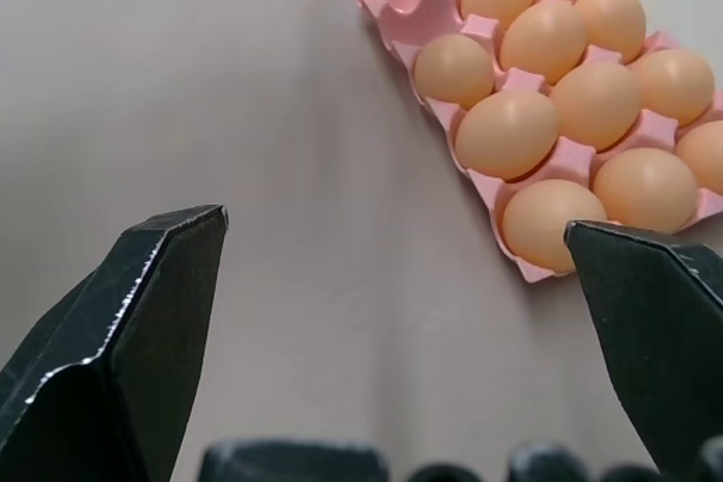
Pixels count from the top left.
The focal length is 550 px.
<question>What's the minimum gripper opening that fits around the smooth tan oval egg @ (597, 100)?
(A) 11.9 cm
(B) 6.8 cm
(C) 21.1 cm
(D) 3.8 cm</question>
<answer>(D)</answer>
<question>How far back from the lens is the smooth tan oval egg @ (597, 100)?
(A) 13.7 cm
(B) 24.7 cm
(C) 79.7 cm
(D) 44.3 cm</question>
<answer>(B)</answer>
<question>depth of the egg carton @ (414, 9)
(A) 97.9 cm
(B) 18.4 cm
(C) 32.2 cm
(D) 56.1 cm</question>
<answer>(C)</answer>
